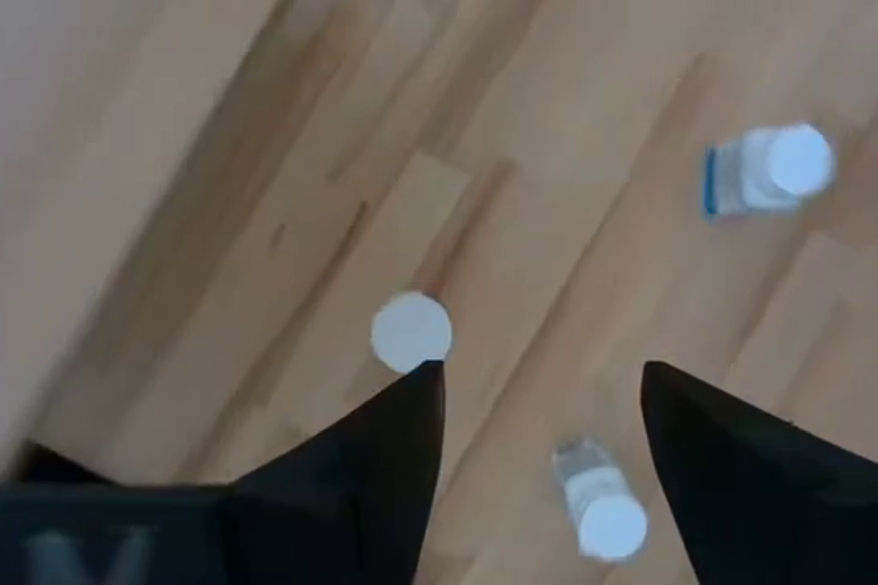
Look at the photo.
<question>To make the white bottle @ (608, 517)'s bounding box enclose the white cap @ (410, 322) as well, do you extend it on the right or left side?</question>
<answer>Left.</answer>
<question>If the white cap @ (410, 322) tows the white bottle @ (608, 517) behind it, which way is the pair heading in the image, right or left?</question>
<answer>Left.</answer>
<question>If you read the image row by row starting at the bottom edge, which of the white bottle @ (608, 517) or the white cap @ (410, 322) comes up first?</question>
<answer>The white bottle.</answer>
